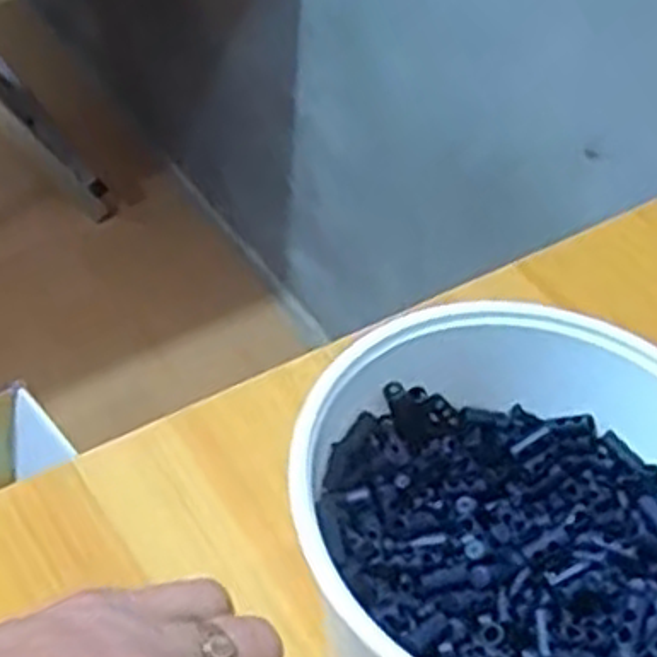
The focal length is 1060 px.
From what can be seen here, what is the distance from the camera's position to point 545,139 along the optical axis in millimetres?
807

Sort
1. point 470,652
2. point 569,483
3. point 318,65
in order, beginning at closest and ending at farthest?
point 470,652 → point 569,483 → point 318,65

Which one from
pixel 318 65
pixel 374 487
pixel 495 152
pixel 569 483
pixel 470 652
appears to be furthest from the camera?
pixel 318 65

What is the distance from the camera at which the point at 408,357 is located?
1.350ft

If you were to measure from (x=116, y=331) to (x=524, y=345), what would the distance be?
0.863 m

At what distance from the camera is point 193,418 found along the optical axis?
50.7 centimetres

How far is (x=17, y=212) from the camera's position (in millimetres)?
1286

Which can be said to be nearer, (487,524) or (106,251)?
(487,524)

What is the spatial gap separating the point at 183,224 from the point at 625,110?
0.703m

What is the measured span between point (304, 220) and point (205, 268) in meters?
0.193

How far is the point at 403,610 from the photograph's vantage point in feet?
1.184

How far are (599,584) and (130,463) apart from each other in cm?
21.5

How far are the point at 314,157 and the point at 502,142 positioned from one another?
0.291 m

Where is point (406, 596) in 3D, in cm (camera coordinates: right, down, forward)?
(2.7, 9.3, 36.8)

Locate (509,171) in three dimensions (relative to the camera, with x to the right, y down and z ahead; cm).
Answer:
(14.1, -12.4, 85.1)

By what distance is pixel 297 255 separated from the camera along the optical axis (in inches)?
44.47

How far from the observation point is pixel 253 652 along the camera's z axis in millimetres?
308

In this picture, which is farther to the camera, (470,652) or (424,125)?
(424,125)

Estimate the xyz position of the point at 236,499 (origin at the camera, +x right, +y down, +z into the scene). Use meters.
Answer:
(-0.043, 0.079, 0.488)

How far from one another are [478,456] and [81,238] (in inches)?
37.60

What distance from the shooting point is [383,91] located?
993mm

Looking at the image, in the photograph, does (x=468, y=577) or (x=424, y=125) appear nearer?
(x=468, y=577)

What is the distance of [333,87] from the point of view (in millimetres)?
1052
